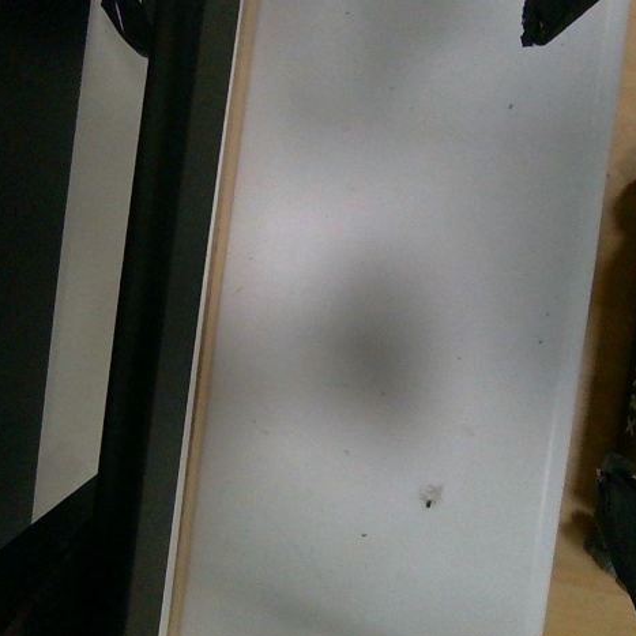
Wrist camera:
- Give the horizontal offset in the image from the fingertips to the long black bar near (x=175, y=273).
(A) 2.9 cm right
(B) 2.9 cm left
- B
